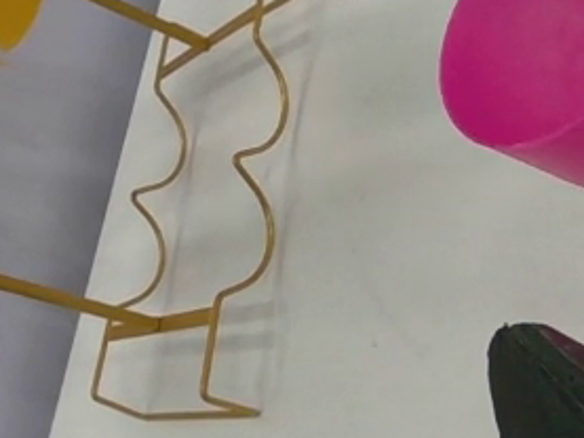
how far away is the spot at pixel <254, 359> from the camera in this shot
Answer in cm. 62.2 centimetres
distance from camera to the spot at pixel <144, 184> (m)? 0.841 metres
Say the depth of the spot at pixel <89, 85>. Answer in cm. 95.7 centimetres
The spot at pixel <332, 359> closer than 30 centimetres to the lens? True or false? false
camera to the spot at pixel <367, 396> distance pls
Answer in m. 0.526 metres
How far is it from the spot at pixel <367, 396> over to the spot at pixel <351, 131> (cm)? 18.6 centimetres
